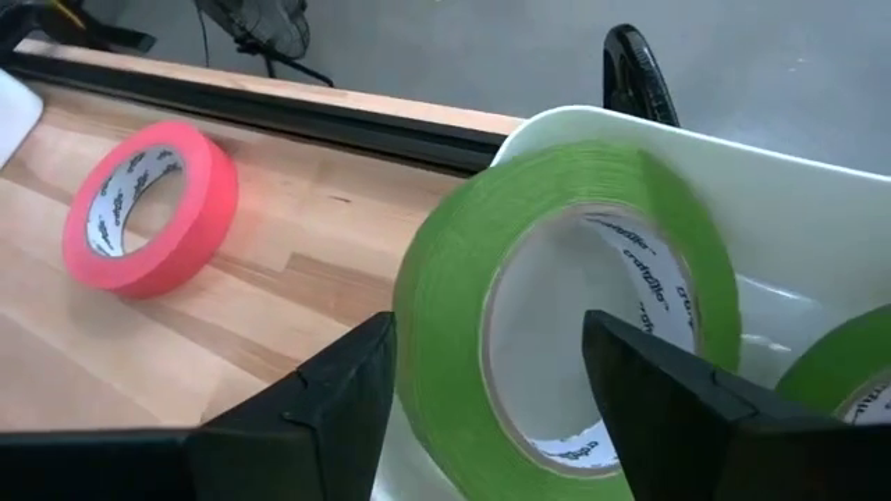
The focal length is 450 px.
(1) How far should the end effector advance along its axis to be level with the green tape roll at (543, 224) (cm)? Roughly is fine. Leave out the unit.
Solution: 3
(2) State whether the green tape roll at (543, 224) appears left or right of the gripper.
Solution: right
